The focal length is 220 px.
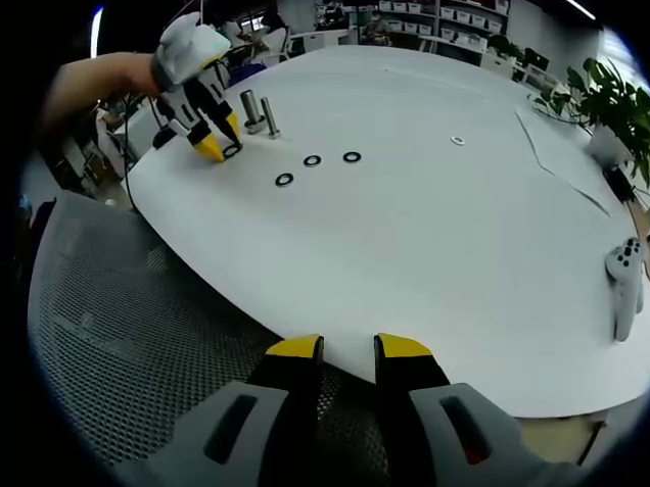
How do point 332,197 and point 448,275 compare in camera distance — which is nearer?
point 448,275

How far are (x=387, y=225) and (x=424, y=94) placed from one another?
340 millimetres

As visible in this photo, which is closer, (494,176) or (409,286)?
(409,286)

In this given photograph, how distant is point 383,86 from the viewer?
34.2 centimetres

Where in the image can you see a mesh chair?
(132,325)

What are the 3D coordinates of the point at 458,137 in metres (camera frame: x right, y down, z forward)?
(0.180, -0.147, 0.227)

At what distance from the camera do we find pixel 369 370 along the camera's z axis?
0.382 ft

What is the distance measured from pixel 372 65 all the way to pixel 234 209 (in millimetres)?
584

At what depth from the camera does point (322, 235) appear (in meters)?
0.174

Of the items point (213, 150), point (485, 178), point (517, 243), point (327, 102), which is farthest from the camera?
point (327, 102)

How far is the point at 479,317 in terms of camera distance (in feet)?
0.390

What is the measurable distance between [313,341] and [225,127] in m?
0.298

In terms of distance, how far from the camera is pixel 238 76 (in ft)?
5.019

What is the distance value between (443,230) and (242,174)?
0.732 ft

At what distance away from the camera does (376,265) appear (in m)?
0.153

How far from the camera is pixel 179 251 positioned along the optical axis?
0.190 meters

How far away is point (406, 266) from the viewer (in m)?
0.149

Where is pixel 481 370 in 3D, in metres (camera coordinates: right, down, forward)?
(0.105, 0.088, 0.099)
